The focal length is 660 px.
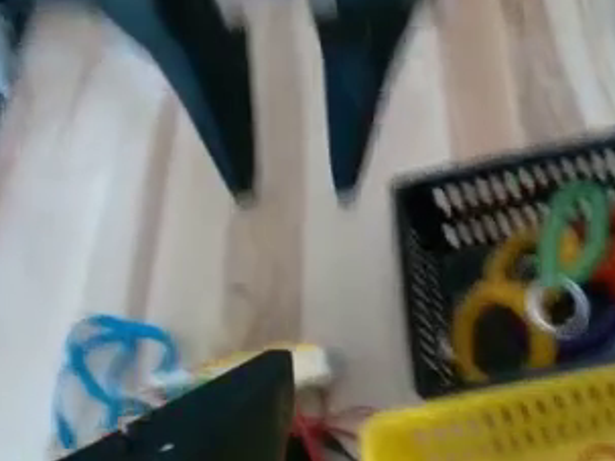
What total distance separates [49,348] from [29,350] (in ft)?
0.044

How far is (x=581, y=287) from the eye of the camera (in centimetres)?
29.2

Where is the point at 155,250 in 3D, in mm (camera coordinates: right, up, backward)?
(-87, -13, -408)

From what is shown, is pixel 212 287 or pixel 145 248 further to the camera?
pixel 145 248

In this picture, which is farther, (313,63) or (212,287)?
(313,63)

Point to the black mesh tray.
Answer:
(609, 262)

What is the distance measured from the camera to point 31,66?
552 mm

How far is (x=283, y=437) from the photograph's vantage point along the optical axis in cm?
10.1

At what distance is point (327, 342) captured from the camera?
0.337m

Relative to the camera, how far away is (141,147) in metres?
0.463

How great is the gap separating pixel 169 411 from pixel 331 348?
0.838 feet

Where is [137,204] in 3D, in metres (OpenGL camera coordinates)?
(-0.102, 0.016, -0.435)

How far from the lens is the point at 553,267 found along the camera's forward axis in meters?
0.276

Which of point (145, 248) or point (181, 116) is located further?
point (181, 116)

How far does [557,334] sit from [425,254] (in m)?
0.079

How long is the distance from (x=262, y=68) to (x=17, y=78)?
0.662ft

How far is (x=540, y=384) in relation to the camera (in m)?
0.233

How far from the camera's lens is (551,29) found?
40.4cm
